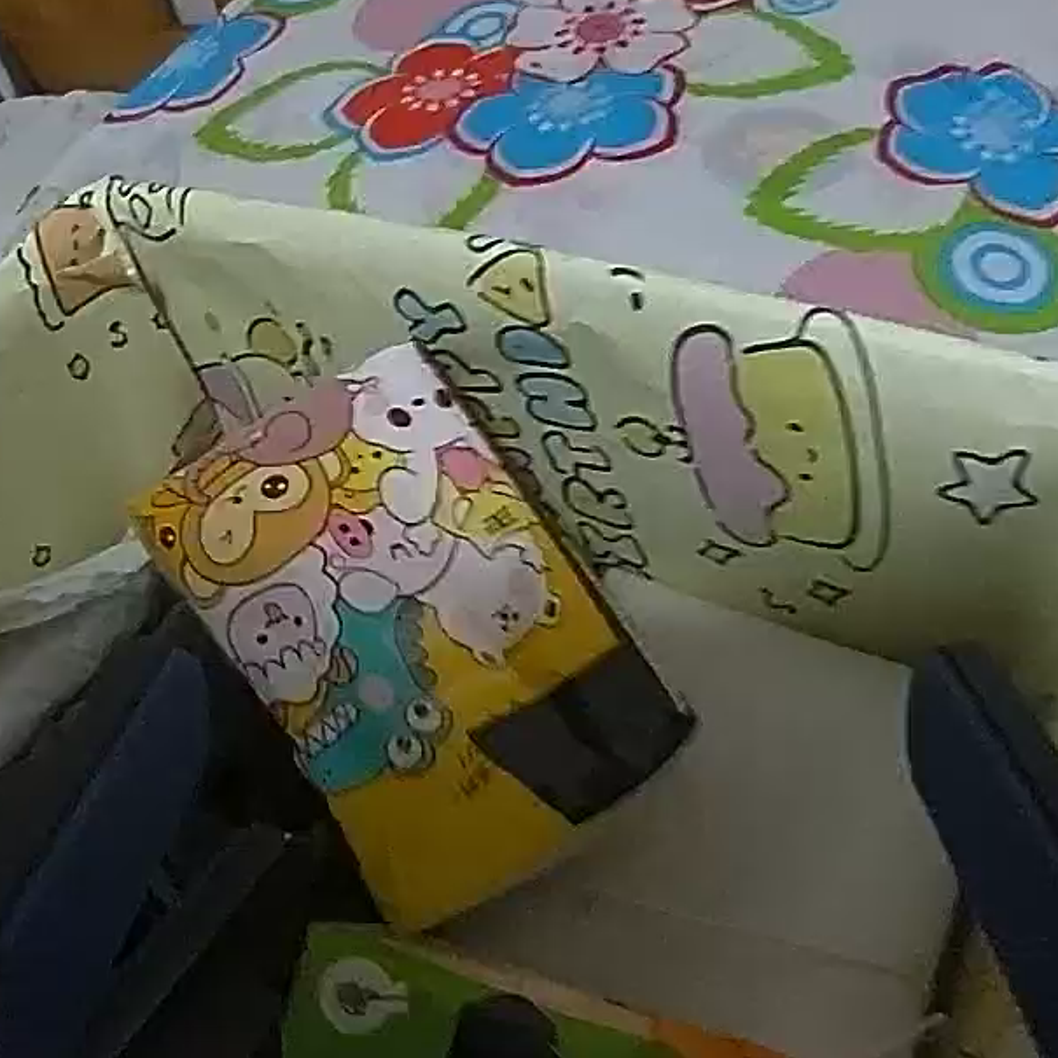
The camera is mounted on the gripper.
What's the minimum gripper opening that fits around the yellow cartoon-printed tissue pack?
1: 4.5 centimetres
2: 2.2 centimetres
1
